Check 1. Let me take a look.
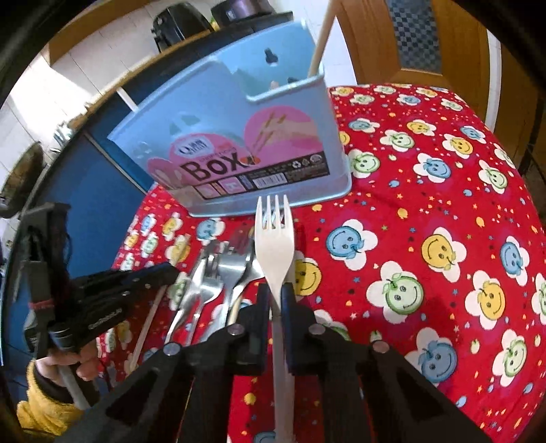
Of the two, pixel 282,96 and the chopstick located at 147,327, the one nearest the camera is pixel 282,96.
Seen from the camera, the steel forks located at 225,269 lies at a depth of 177 millimetres.
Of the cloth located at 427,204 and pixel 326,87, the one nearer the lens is pixel 326,87.
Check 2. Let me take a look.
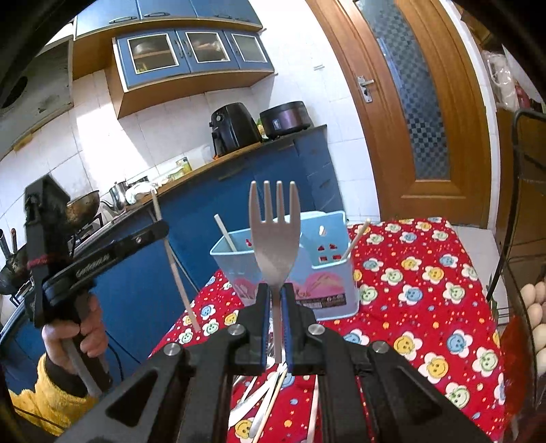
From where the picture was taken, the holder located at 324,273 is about 247 millimetres away.
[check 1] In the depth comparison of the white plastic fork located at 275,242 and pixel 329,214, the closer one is the white plastic fork located at 275,242.
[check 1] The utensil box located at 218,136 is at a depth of 129 millimetres.
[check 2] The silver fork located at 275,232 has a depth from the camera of 117 millimetres.
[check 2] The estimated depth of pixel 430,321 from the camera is 207 millimetres.
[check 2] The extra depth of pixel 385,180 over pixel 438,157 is 322 millimetres.
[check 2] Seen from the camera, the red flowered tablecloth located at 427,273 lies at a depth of 275 millimetres.
